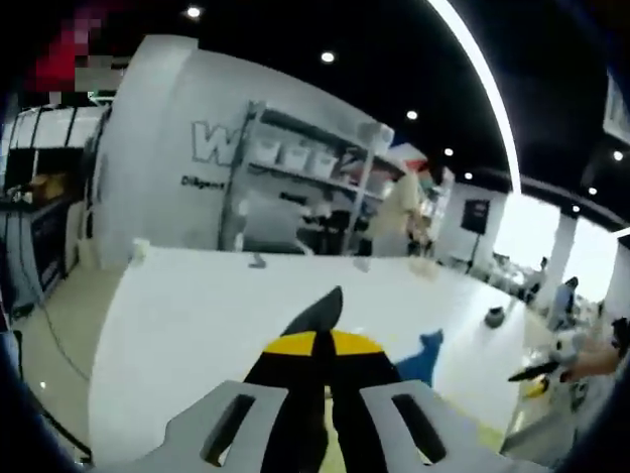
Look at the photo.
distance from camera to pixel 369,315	0.400 meters
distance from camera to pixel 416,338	0.356 meters
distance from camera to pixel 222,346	0.264 meters
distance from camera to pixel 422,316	0.421 meters
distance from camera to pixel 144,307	0.266 meters
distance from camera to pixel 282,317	0.348 meters
